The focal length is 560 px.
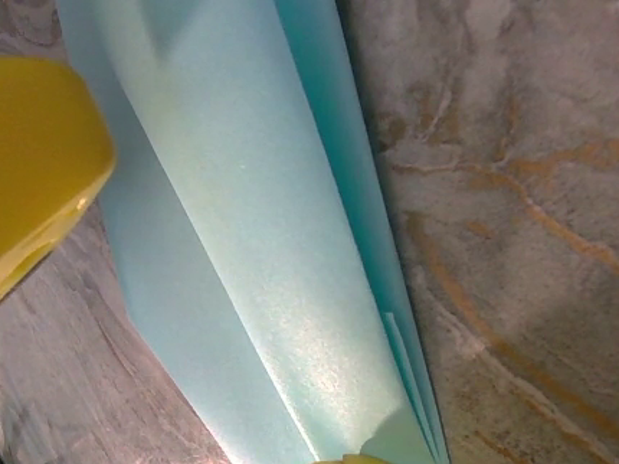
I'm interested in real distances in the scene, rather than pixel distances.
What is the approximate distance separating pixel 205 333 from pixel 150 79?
0.171 feet

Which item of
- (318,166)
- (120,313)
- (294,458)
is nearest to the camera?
(318,166)

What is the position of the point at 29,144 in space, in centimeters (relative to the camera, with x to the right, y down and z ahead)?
(-3.3, -1.0, 6.9)

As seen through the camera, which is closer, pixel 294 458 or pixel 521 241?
pixel 521 241

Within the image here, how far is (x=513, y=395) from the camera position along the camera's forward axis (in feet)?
0.215

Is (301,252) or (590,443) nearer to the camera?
(590,443)

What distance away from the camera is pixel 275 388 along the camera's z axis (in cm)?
10.2

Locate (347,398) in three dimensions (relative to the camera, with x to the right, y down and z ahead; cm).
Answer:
(0.6, 2.6, 8.5)

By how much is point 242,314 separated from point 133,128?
0.048 m

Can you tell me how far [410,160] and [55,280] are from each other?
0.170 metres

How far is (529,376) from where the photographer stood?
2.49 inches

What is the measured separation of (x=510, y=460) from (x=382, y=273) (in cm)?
2.9

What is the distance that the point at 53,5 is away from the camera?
0.495 feet

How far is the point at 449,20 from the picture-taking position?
0.064m

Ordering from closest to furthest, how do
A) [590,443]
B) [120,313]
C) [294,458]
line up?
[590,443], [294,458], [120,313]

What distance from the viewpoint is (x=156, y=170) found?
0.120 meters

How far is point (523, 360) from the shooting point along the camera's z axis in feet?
0.209

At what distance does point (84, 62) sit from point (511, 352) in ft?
0.393

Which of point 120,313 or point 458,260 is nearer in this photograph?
point 458,260

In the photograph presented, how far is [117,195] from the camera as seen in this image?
0.468 ft

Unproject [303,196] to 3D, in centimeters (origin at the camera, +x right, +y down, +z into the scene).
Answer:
(-0.1, -0.5, 8.3)

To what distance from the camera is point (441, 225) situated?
0.069 meters

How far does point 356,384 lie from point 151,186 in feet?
0.218
